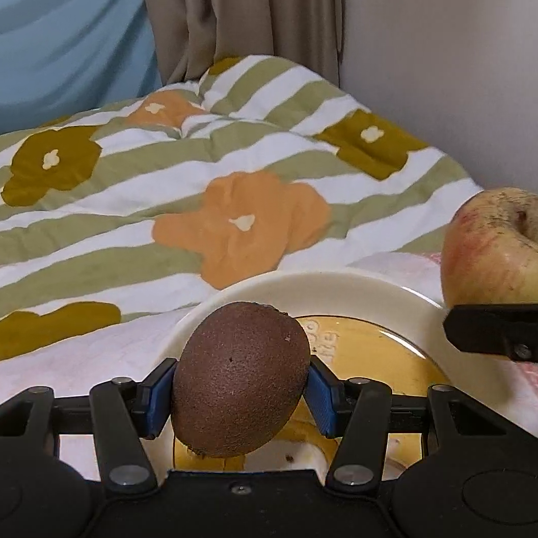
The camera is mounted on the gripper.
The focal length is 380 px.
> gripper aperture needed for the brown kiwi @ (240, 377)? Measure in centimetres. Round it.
Close to 5 centimetres.
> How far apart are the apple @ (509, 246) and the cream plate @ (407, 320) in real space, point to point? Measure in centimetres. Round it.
It's about 11 centimetres.
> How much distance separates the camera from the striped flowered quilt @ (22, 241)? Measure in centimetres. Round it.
About 60 centimetres.
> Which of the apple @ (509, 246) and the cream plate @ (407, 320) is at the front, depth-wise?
The apple, it seems.
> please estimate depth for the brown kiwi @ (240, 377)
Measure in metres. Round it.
Roughly 0.12 metres.
